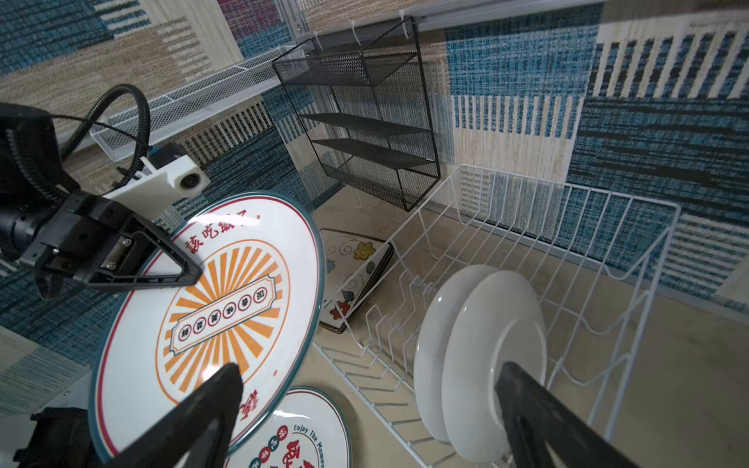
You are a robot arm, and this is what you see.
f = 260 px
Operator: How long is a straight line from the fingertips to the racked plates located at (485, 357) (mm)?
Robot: 207
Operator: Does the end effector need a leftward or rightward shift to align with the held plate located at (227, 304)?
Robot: left
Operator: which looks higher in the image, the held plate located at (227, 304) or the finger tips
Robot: the held plate located at (227, 304)
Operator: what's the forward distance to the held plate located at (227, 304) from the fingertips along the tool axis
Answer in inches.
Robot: 4.3
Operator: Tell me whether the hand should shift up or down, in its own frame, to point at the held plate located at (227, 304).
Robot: down
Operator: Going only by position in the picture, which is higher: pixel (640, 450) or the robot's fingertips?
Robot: the robot's fingertips
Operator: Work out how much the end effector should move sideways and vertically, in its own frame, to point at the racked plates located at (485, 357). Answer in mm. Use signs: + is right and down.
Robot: 111, 129
